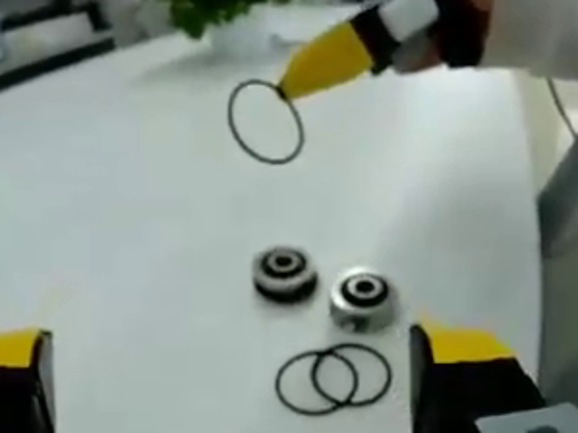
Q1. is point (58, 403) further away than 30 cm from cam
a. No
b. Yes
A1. a

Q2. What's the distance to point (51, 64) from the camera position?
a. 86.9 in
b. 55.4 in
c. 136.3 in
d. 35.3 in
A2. a

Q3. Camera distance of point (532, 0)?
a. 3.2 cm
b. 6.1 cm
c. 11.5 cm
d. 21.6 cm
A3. d

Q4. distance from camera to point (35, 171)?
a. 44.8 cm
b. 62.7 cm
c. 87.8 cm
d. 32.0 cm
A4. a

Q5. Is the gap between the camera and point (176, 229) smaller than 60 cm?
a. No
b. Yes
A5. b

